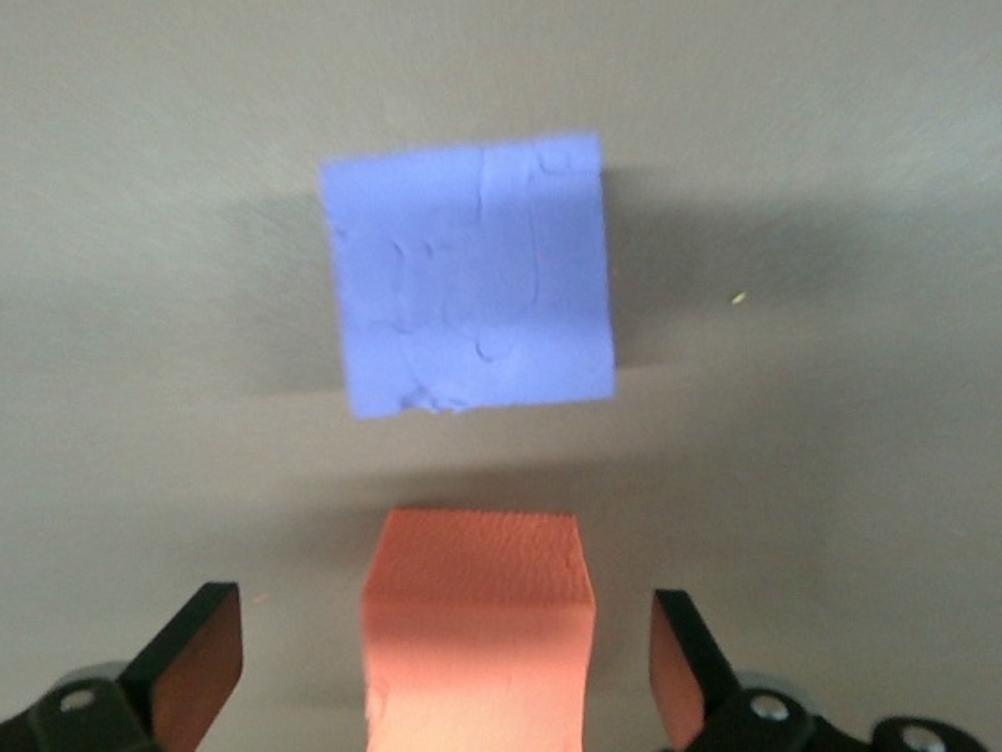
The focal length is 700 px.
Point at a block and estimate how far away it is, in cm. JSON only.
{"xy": [478, 609], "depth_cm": 17.1}
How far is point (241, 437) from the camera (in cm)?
22.2
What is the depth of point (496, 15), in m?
0.20
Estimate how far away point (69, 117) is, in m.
0.20
